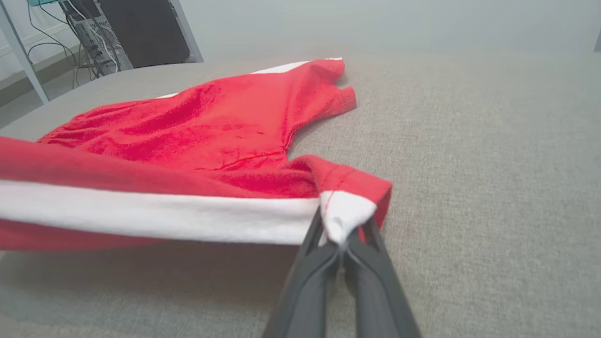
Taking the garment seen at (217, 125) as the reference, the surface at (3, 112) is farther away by 1267 mm.
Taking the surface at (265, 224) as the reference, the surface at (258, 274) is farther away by 72 mm.
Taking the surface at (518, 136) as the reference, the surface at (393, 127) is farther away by 45 mm.
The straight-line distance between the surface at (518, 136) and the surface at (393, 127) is 98 mm.
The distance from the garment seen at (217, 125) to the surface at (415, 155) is 174 mm.
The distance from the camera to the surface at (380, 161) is 237 mm.
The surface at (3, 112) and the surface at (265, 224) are 1984 mm apart.
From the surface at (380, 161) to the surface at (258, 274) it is 119 mm.
